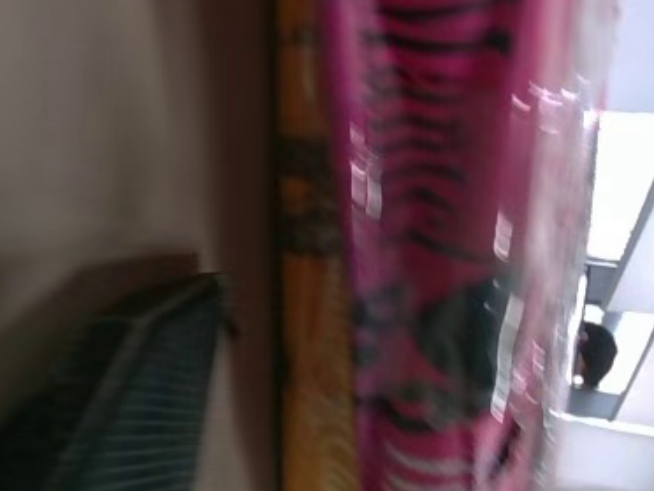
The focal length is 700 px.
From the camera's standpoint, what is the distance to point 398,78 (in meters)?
0.067

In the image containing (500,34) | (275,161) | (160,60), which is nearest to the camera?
(500,34)

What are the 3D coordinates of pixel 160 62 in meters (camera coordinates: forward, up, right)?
(0.083, 0.021, -0.019)

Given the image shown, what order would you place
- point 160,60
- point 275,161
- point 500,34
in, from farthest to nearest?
point 275,161 > point 160,60 > point 500,34

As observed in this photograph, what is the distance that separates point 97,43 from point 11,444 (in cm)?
4.0

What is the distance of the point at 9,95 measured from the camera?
0.212 ft

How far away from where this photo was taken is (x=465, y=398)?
7.7cm

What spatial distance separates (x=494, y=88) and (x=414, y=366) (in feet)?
0.107

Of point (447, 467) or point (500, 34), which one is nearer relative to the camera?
point (500, 34)

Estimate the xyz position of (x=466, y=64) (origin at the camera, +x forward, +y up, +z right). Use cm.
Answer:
(6.4, 1.7, 1.3)

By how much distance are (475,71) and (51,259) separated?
45 millimetres

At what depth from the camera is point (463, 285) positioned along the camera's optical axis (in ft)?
0.235

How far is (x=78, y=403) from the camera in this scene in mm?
65

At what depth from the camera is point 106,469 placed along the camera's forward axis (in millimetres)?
64

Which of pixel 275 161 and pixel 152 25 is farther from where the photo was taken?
pixel 275 161

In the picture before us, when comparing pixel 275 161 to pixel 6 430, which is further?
pixel 275 161

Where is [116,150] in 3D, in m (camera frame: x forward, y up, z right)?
(0.079, 0.010, -0.023)

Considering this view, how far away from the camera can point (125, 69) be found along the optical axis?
0.256 feet

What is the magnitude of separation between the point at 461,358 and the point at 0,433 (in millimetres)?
45

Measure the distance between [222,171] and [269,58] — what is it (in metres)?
0.020

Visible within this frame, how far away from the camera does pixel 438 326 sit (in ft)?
0.246

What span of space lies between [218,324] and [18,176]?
0.032 m

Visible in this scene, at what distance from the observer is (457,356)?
0.075 meters
